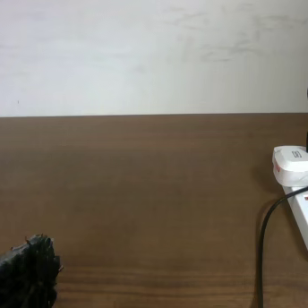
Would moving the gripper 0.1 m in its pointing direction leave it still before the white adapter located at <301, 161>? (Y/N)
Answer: Y.
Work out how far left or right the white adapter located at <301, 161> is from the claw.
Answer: Right 0.126 m.
